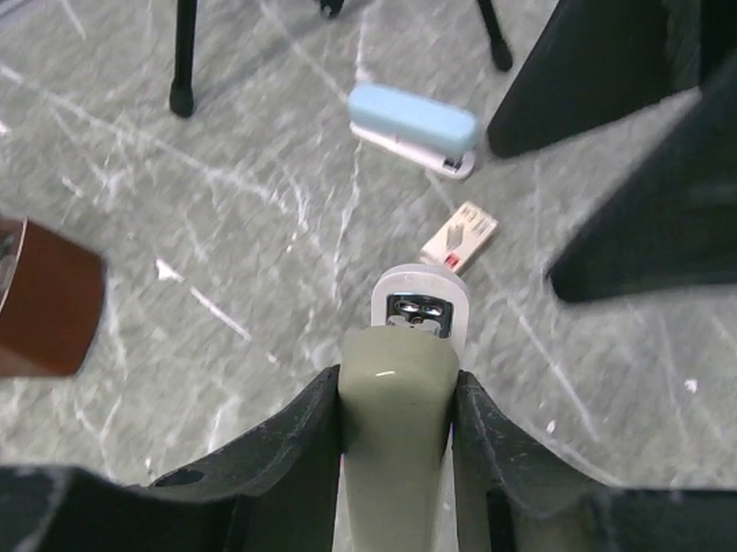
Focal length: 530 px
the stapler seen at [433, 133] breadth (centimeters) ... 5.0
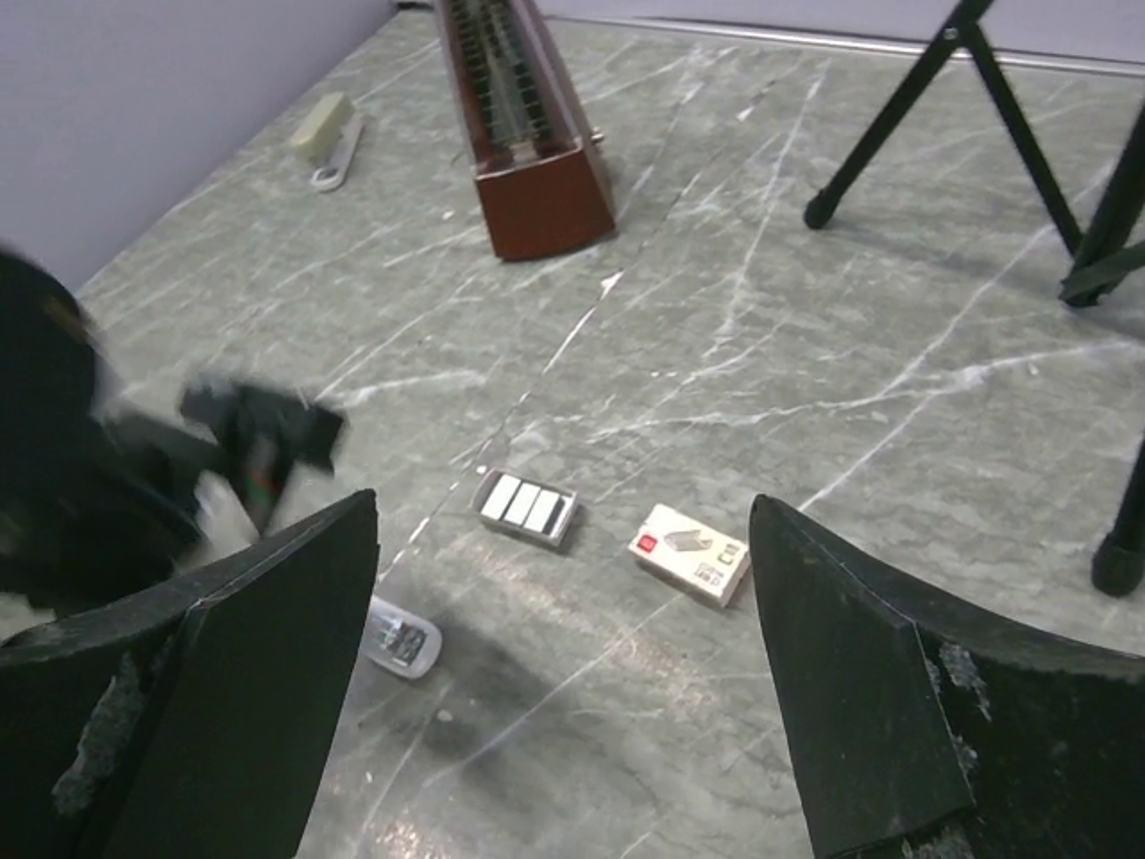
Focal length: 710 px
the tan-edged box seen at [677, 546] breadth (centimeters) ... 3.2
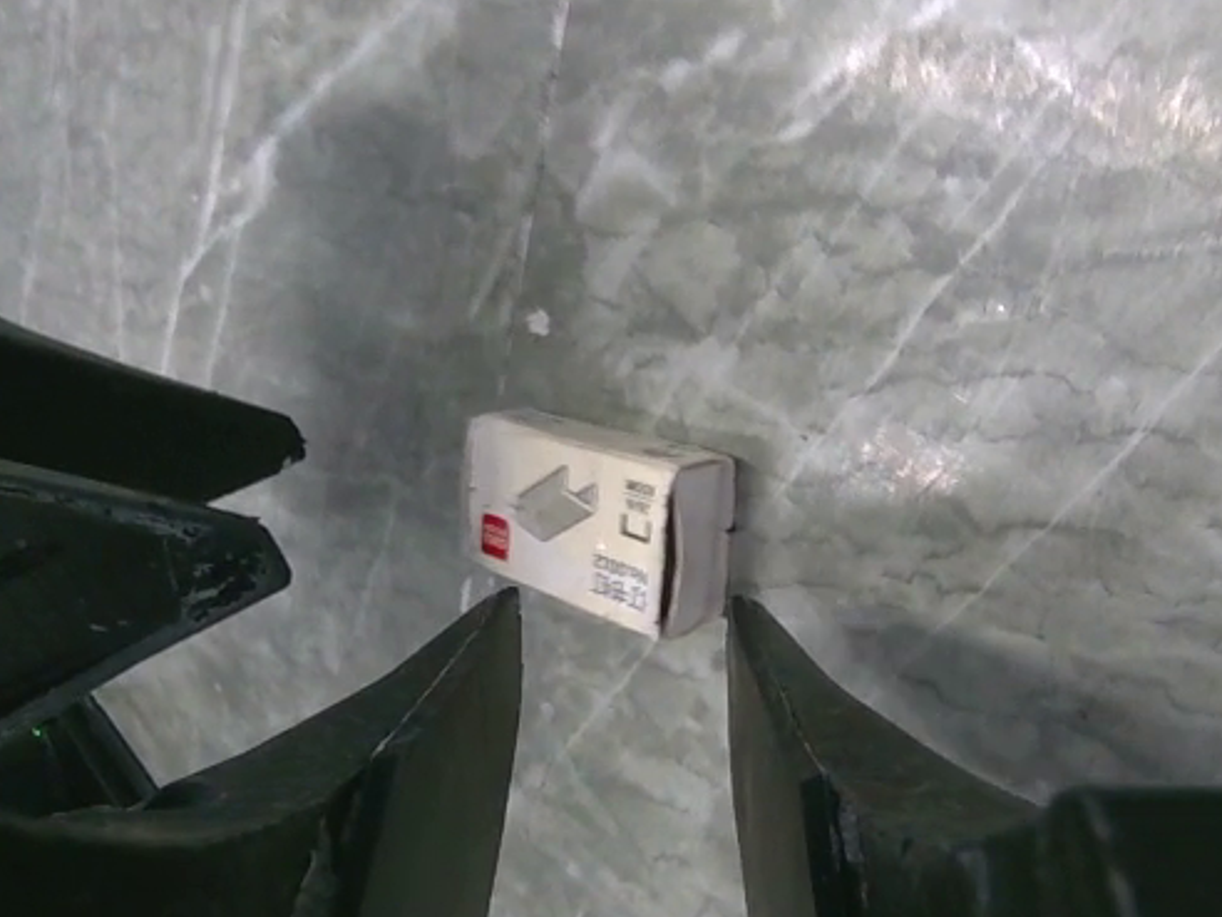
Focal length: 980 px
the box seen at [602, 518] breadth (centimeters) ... 3.3
